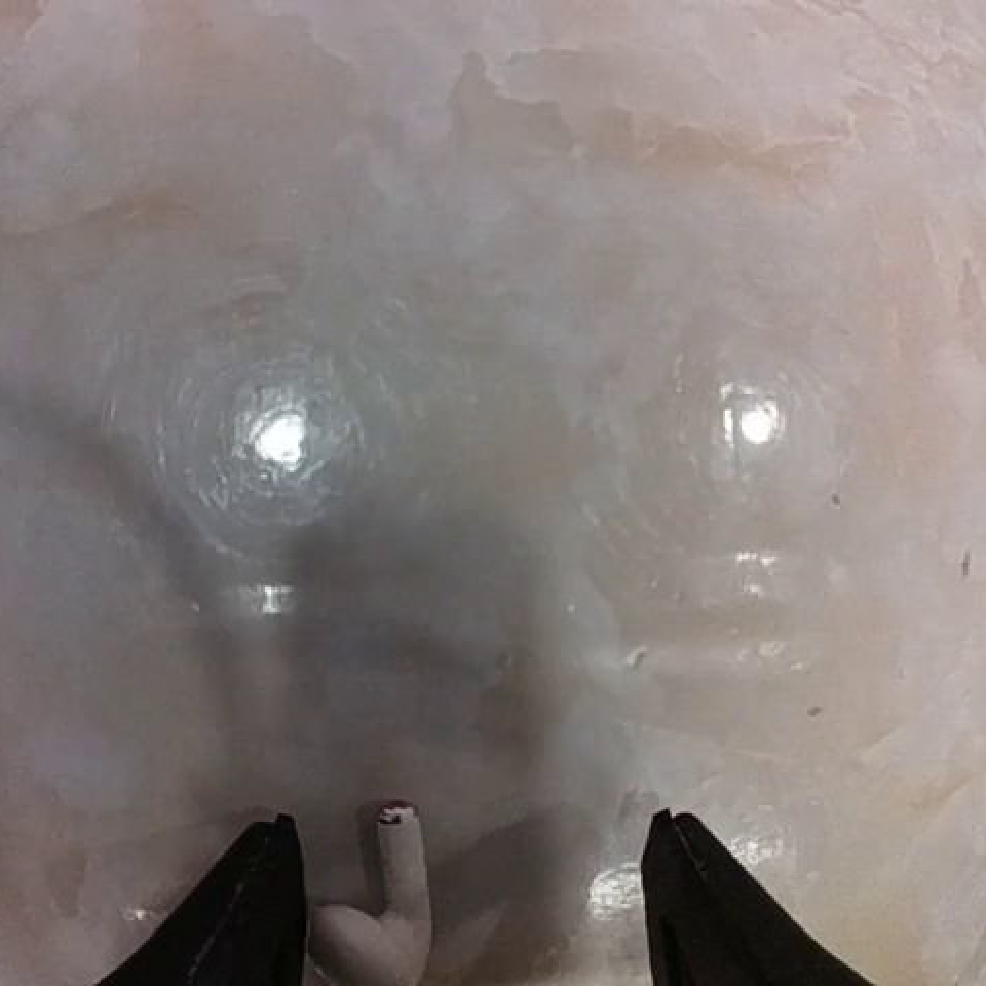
lateral correction for the rounded white earbud at (360,950):
left
Fingers up or down in cam image for the rounded white earbud at (360,950):
down
